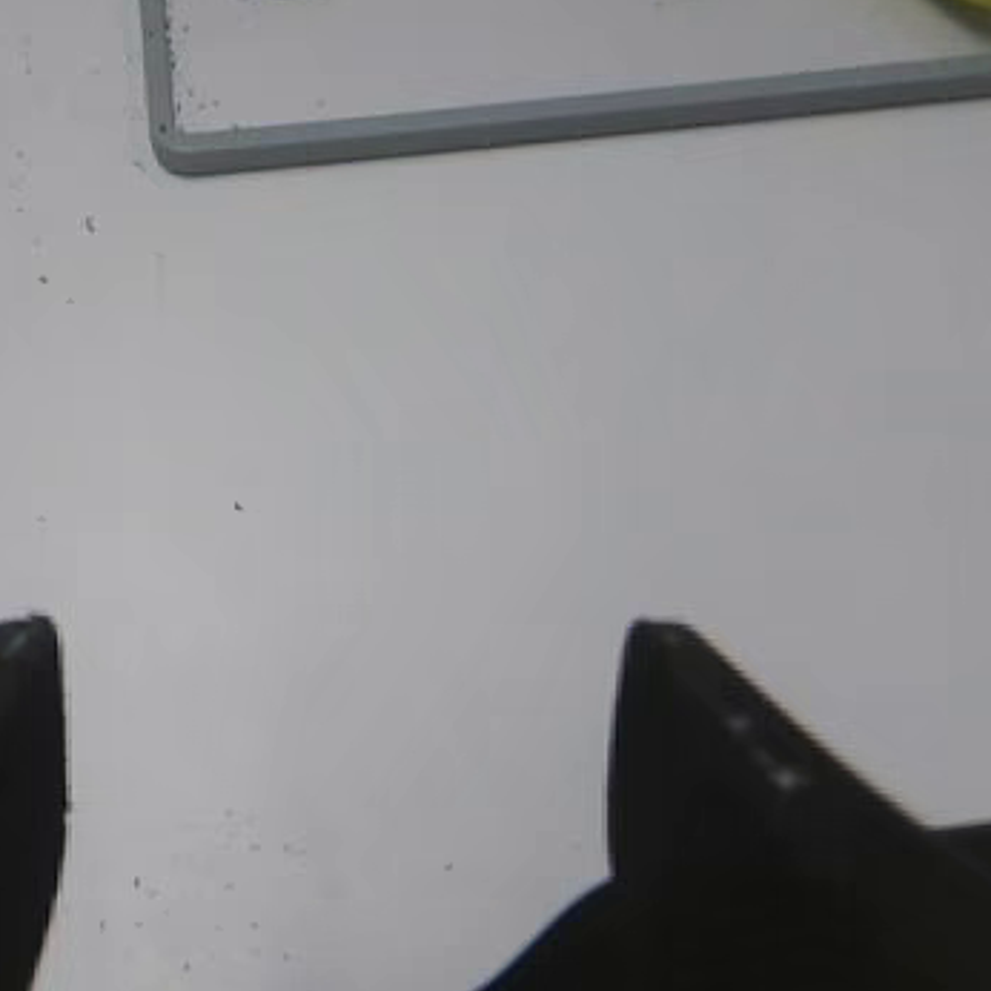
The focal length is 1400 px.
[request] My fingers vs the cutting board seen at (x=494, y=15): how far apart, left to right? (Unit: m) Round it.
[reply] 0.05m to the right
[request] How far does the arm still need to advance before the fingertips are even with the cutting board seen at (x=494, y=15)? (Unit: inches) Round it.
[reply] 13in
